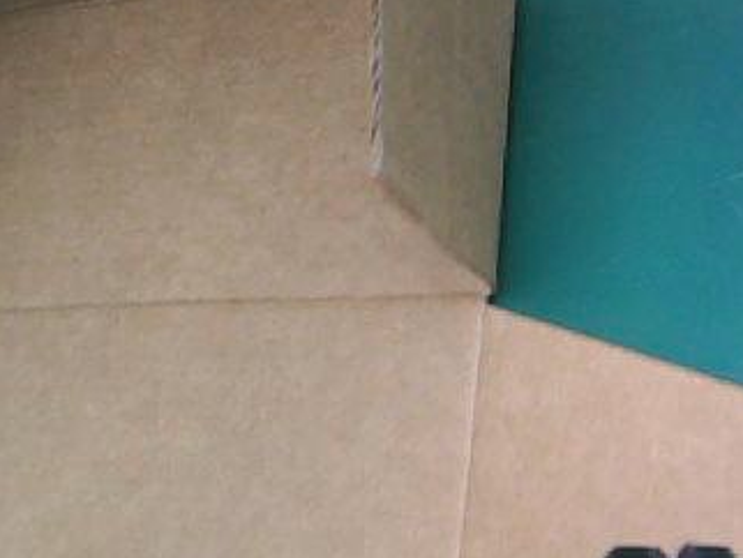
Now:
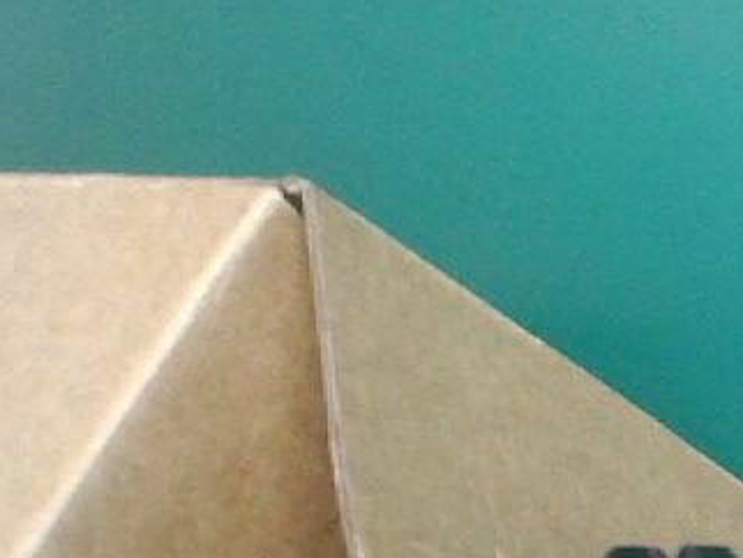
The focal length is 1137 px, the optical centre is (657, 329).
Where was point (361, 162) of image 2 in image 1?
out of view
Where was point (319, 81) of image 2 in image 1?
out of view
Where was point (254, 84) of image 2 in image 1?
out of view
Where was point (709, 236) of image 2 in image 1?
out of view
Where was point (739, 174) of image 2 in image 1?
out of view
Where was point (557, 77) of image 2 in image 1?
out of view
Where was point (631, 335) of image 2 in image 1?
out of view
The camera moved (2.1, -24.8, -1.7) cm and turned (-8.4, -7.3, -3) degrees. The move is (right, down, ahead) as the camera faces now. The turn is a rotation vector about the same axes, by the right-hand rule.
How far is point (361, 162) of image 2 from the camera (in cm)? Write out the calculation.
Same point in image 1: out of view, so can't triangulate
Depth by eye ~ 37.4 cm
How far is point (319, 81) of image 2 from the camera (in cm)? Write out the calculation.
Same point in image 1: out of view, so can't triangulate
Depth by eye ~ 38.7 cm
